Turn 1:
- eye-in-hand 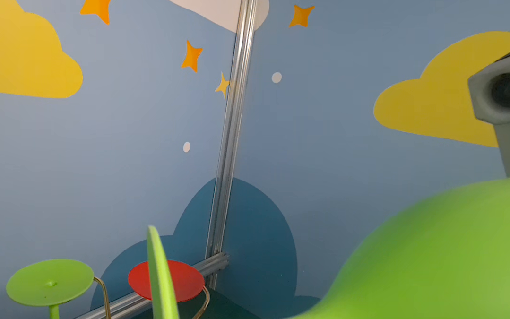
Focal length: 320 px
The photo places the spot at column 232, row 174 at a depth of 0.919 metres.
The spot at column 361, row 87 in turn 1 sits 0.765 metres from the camera.
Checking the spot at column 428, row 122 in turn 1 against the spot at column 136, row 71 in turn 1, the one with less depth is the spot at column 136, row 71 in turn 1.
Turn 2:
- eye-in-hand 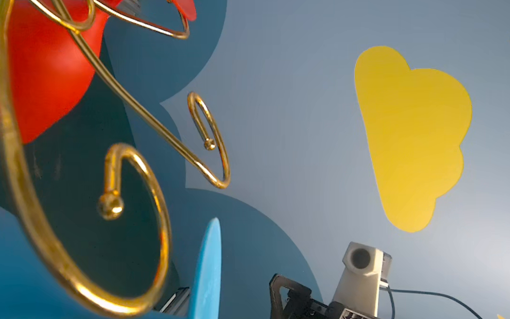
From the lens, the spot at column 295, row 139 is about 0.758 metres away.
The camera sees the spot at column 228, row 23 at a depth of 0.758 metres.
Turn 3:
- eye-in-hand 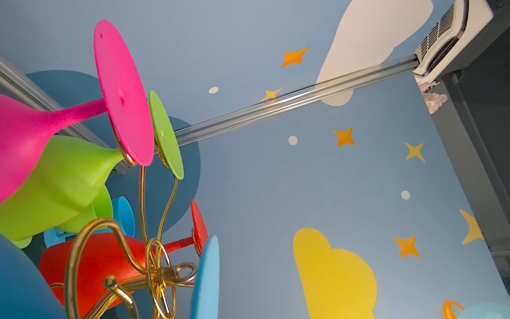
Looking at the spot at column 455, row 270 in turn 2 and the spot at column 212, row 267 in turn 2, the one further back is the spot at column 455, row 270 in turn 2.
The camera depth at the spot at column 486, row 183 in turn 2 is 0.716 metres.
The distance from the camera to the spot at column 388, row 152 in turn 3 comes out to 0.943 metres.
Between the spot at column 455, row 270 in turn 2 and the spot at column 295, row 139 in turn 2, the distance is 0.396 metres.
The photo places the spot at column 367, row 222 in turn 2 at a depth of 0.750 metres.
